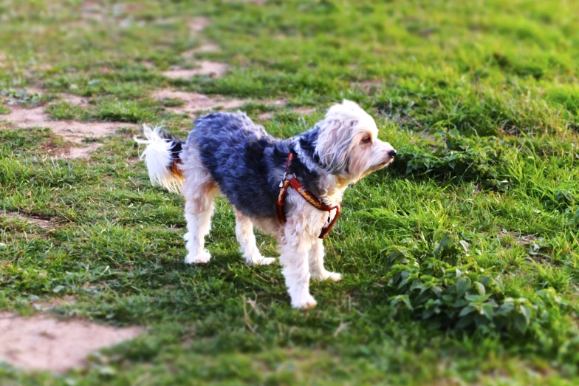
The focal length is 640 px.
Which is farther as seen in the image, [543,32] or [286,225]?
[543,32]

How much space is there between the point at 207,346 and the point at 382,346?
1122 mm

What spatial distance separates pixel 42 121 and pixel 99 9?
6.26m

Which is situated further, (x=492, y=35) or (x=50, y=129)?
(x=492, y=35)

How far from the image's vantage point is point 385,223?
5.76m

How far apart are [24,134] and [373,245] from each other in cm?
442

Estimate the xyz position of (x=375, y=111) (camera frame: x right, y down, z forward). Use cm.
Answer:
(108, -102, 798)

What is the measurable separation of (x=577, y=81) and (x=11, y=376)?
27.2 feet

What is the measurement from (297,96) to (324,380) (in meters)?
5.45

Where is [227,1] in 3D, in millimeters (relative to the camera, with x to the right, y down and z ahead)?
(-1314, -4021, 13391)

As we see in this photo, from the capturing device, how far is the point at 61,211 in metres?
5.94

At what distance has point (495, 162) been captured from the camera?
6516mm

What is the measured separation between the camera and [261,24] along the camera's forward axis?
12250 mm

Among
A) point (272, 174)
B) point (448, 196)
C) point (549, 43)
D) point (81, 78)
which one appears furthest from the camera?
point (549, 43)

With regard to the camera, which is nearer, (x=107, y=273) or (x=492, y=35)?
(x=107, y=273)

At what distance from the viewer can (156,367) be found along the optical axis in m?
3.83

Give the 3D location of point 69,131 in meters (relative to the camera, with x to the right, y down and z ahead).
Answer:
(-2.64, -0.74, 7.65)

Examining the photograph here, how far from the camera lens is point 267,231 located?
4961mm

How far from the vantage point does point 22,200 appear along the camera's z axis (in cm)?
602

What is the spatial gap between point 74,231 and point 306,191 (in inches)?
91.3

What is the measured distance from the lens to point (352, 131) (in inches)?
172

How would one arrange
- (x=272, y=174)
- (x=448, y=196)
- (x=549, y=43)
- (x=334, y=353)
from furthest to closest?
(x=549, y=43) → (x=448, y=196) → (x=272, y=174) → (x=334, y=353)

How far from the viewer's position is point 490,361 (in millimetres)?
3873
